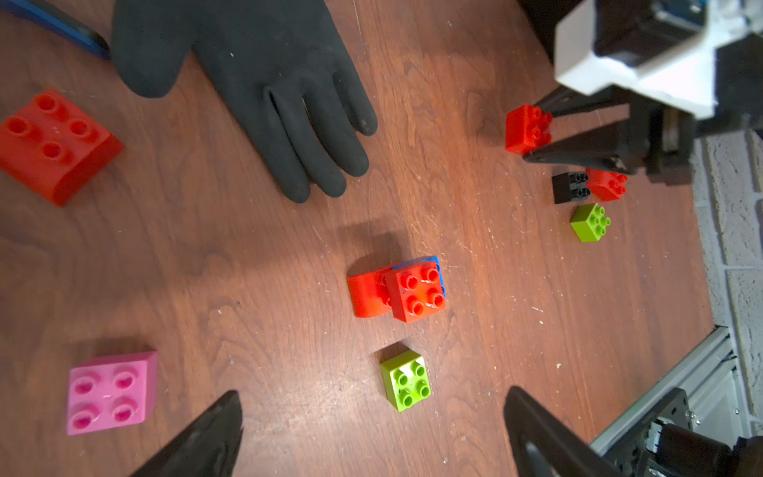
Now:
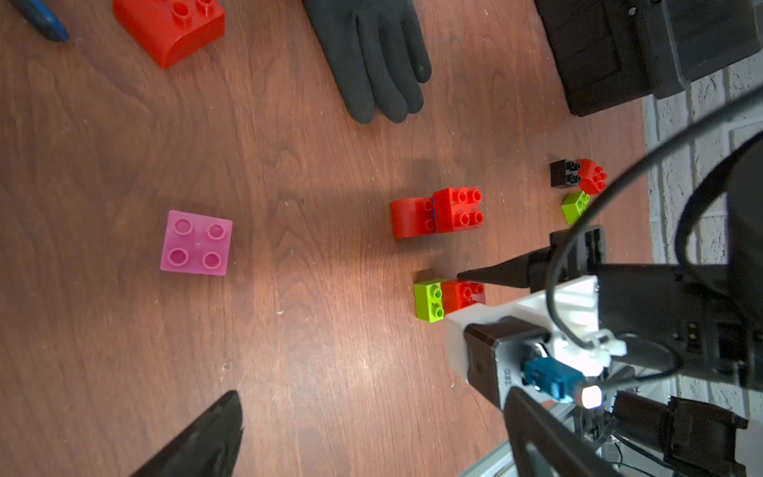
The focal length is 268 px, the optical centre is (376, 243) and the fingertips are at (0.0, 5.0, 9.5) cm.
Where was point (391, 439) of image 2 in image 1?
out of view
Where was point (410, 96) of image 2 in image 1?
[350, 161]
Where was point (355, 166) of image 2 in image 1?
[299, 248]
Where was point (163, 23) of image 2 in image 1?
[41, 166]
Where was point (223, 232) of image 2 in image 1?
[135, 376]
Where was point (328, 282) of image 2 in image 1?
[279, 383]
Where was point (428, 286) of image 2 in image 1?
[392, 372]
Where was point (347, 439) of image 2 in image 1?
out of view
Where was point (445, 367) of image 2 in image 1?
[434, 444]
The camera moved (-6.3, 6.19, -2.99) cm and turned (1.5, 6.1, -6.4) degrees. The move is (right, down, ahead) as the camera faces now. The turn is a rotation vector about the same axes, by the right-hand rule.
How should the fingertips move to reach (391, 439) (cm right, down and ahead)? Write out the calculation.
Match in image 1: out of view, so can't triangulate
Depth by eye: about 23.9 cm
Right of the camera: about 1.4 cm
Down from the camera: about 16.4 cm
Offset = (right, down, depth) - fingertips = (1.4, 16.4, 23.9) - (0.0, 5.0, 9.5) = (1.4, 11.4, 14.4) cm
If I closed now, would that point be between the fingertips? no
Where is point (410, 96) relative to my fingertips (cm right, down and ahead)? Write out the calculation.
Match in image 1: (350, 161)
Lens distortion: small
Corrected for the turn = (350, 161) rotated by (-1.5, -6.1, 6.4) degrees = (330, 164)
Parallax in x = 330 - 410 = -80 px
Pixels from centre = 330 - 376 = -46 px
Depth = (focal length * move right - pixels from centre * move ahead) / parallax = (268 * (-6.3) - (-46) * (-2.99)) / (-80) = (-1688.4 - 137.54) / (-80) = -1825.94 / (-80) = 22.8 cm
Right of the camera: about 3.0 cm
Down from the camera: about -11.7 cm
Offset = (right, down, depth) - fingertips = (3.0, -11.7, 22.8) - (0.0, 5.0, 9.5) = (3.0, -16.7, 13.3) cm
If I closed now, would that point be between the fingertips? no
